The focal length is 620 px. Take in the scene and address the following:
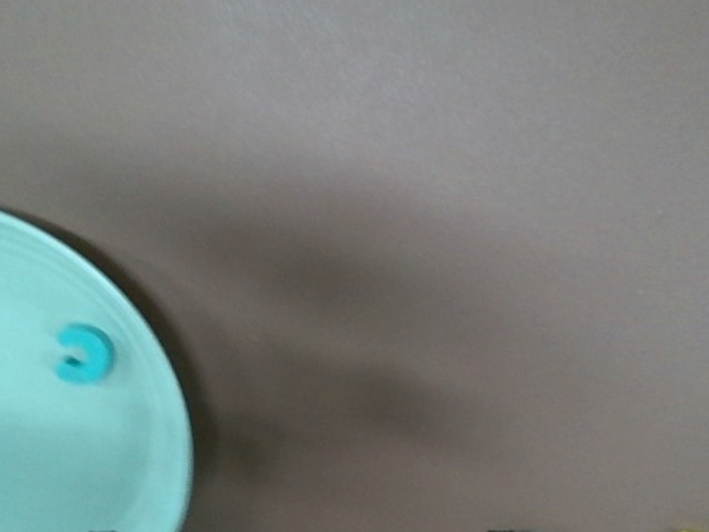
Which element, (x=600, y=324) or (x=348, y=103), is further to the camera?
(x=600, y=324)

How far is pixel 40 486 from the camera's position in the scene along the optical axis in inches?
10.36

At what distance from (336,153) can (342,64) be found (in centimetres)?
3.3

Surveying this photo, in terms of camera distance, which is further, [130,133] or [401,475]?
[401,475]

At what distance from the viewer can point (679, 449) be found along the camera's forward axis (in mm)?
277

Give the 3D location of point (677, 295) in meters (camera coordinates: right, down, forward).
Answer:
(0.136, 0.013, 0.262)

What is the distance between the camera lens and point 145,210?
0.248m

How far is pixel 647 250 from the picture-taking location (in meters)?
0.258

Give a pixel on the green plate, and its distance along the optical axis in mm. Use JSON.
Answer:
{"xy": [154, 401], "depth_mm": 250}

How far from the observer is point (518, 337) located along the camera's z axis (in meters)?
0.264

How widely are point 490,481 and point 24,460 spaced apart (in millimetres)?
206

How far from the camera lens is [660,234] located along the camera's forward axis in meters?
0.257

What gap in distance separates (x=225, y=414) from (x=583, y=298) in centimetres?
16.0

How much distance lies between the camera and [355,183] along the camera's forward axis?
249 mm

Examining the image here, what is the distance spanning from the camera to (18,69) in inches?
9.32

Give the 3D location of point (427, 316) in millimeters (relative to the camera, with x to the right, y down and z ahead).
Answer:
(30, 21, 261)

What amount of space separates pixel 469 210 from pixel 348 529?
6.07 inches

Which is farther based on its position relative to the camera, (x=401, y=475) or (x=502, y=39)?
(x=401, y=475)
